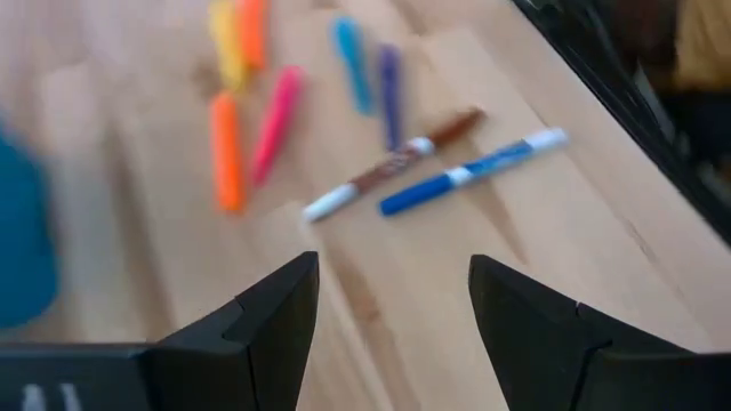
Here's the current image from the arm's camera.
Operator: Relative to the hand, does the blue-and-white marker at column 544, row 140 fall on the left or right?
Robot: right
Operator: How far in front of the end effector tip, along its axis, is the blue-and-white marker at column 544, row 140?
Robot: about 15.7 cm
